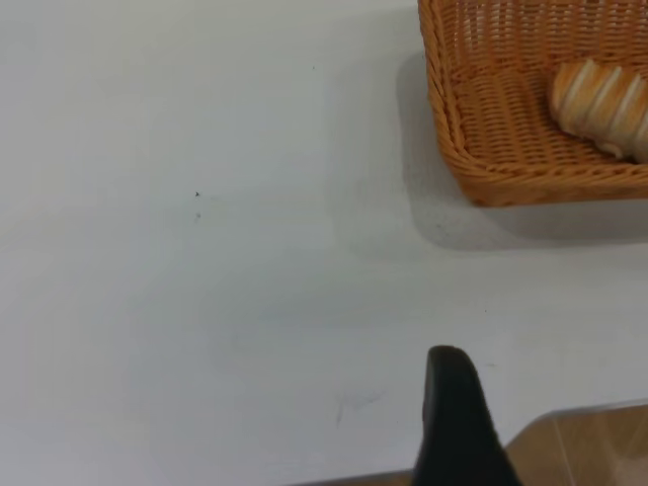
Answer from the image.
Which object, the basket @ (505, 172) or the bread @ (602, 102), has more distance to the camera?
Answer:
bread
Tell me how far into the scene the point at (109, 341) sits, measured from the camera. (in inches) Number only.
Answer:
18.1
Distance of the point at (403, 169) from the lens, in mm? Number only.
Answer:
521
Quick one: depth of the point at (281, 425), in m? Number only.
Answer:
0.428
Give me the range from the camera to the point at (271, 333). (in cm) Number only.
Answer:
45.9
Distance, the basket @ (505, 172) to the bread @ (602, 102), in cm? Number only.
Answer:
12.8
